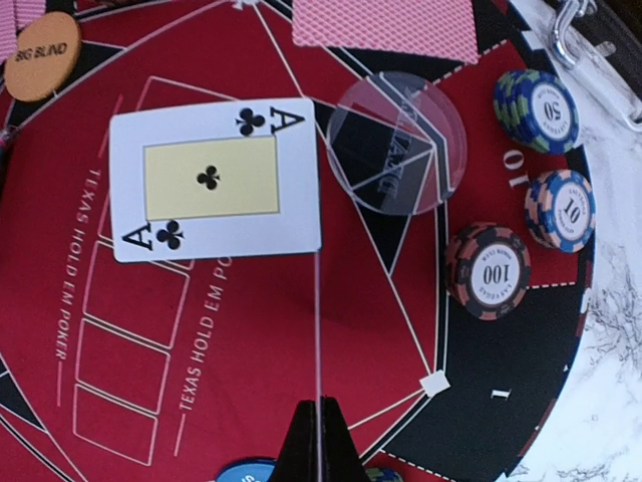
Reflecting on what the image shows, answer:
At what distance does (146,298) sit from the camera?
0.14 meters

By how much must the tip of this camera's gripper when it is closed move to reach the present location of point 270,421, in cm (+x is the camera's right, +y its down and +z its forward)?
(-2.1, 3.3, 5.1)

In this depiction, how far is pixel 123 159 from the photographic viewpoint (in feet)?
0.42

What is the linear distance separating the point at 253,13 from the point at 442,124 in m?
0.10

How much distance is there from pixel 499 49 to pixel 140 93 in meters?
0.17

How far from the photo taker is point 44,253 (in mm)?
128

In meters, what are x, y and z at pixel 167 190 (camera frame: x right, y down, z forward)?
(-0.060, -0.020, 0.133)

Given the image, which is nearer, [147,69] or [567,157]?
[147,69]

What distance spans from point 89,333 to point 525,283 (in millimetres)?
199

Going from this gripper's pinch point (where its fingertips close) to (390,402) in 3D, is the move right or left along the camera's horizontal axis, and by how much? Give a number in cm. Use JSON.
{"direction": "right", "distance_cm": 3.6}

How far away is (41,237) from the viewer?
12.7 centimetres

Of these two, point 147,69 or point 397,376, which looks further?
point 397,376

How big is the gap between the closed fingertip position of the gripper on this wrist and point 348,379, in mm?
57

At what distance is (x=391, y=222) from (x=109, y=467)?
0.642 feet

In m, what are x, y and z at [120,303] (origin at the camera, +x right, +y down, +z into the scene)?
(-0.084, 0.029, 0.134)

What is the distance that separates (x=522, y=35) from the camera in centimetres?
14.4

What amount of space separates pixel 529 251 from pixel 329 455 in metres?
0.14

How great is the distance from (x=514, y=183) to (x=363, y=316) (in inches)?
3.84

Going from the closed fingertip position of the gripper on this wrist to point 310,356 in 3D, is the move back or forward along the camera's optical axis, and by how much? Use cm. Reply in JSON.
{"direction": "forward", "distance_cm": 5.1}

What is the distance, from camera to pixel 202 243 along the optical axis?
136 millimetres

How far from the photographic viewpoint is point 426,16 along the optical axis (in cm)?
13.8

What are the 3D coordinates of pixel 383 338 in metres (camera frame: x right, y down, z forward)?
(0.031, 0.044, 0.147)

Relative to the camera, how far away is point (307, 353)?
14.4 centimetres

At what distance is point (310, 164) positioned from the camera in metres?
0.14
